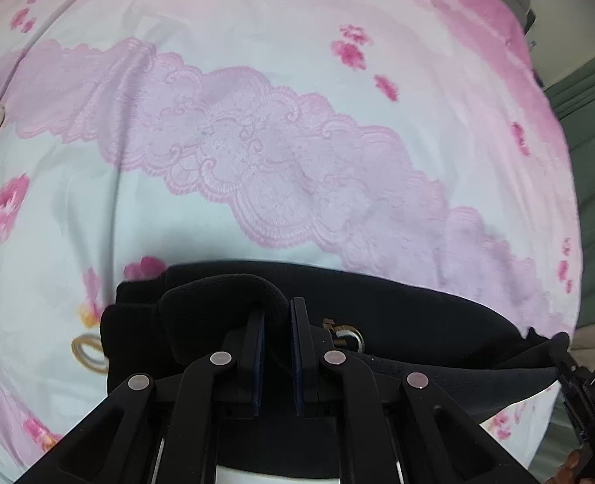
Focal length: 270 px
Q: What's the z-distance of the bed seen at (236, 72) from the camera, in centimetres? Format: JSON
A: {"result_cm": 20.1}
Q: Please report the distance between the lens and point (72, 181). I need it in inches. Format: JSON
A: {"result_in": 6.1}
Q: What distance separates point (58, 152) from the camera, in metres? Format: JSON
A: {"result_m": 0.154}
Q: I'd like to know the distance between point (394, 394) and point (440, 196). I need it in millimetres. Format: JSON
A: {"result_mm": 241}
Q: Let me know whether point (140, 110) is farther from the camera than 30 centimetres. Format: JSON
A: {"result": false}
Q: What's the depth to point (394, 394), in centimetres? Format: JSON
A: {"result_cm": 6.6}
